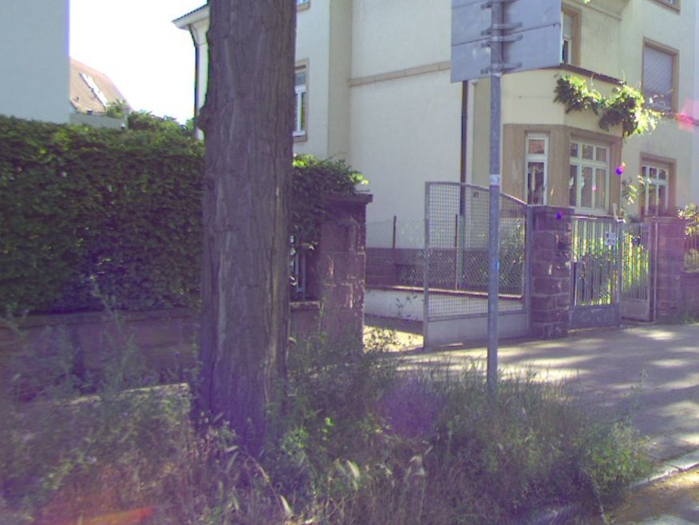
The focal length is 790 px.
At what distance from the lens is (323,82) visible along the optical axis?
20057 mm

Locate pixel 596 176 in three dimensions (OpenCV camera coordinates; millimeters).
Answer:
(6342, -2109, 19592)

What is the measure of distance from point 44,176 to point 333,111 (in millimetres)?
13663

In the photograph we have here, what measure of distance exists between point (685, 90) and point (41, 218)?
20721 mm

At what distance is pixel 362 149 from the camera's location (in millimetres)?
19959

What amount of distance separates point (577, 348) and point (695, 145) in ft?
52.8

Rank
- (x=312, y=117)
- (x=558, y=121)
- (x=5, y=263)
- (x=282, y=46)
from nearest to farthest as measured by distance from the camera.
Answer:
(x=282, y=46) < (x=5, y=263) < (x=558, y=121) < (x=312, y=117)

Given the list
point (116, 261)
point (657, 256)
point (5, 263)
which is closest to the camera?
point (5, 263)

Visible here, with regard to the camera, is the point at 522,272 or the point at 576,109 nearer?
the point at 522,272

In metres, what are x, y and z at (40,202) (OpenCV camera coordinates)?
(-2.35, -0.45, 6.68)

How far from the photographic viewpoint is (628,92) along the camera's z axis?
18086 millimetres

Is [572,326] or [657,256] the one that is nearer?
[572,326]

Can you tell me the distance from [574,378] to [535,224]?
3.58 meters

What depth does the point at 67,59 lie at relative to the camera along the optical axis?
1187 cm

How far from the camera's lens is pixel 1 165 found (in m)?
6.56

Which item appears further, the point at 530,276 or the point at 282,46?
the point at 530,276

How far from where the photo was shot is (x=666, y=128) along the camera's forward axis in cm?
2207

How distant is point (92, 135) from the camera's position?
7.10 meters

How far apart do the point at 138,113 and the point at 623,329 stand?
101 ft

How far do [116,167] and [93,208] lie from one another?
392 mm

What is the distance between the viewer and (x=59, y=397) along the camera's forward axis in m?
6.70

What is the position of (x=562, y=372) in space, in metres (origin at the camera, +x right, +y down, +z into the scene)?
(2.22, 1.10, 8.01)

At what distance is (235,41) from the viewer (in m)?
3.97
